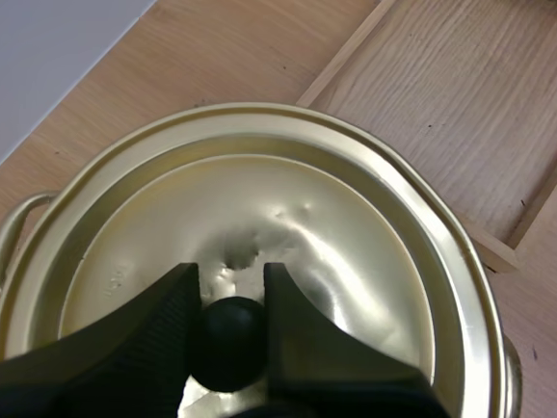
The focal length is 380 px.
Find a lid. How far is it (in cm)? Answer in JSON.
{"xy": [231, 189], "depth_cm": 14.6}
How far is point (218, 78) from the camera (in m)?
0.27
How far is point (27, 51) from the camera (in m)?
0.29
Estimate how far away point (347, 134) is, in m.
0.14
